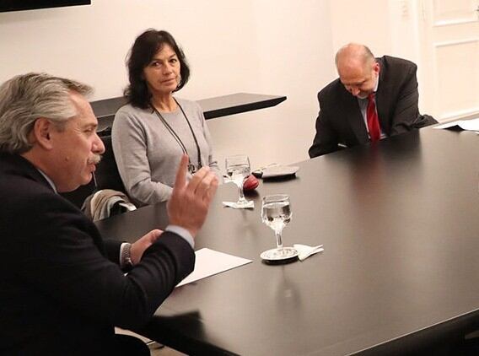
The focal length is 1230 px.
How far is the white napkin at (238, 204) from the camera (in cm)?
388.3
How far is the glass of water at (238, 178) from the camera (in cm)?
393.1
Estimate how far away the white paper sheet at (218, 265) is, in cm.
330.8
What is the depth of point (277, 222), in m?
3.29
